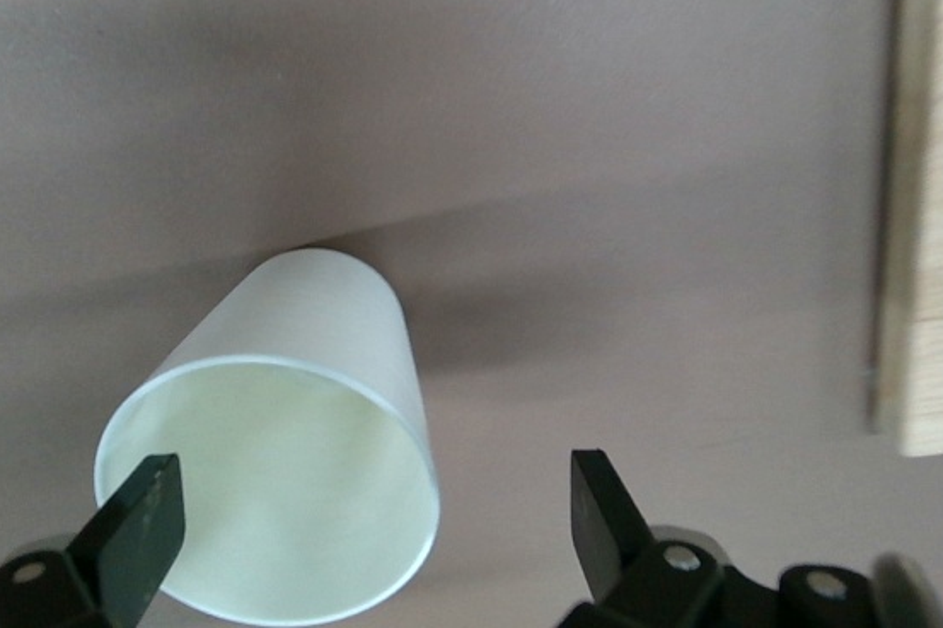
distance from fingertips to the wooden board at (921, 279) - 7.0 in
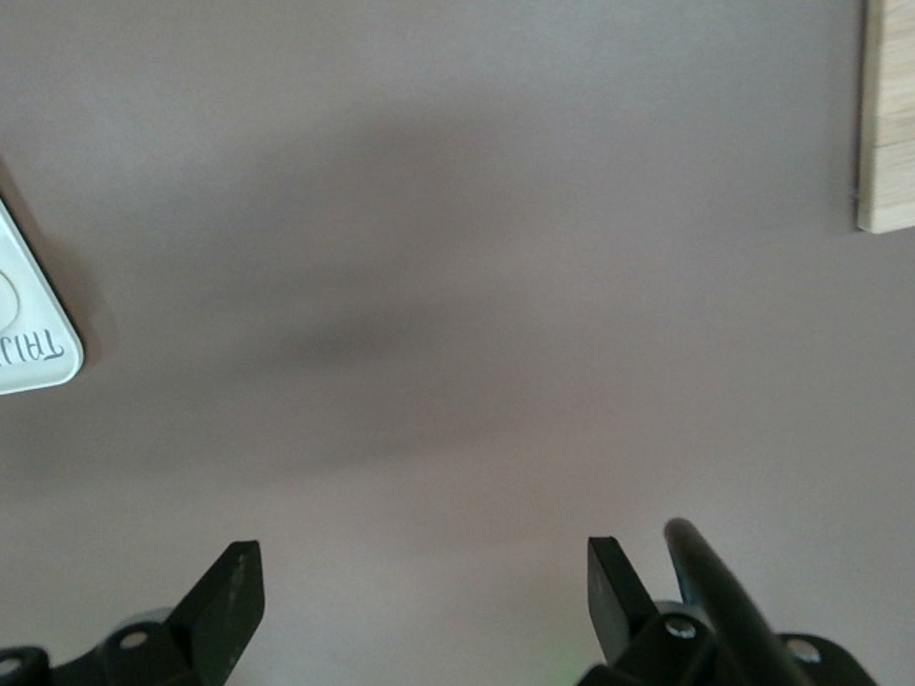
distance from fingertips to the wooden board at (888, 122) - 14.2 in
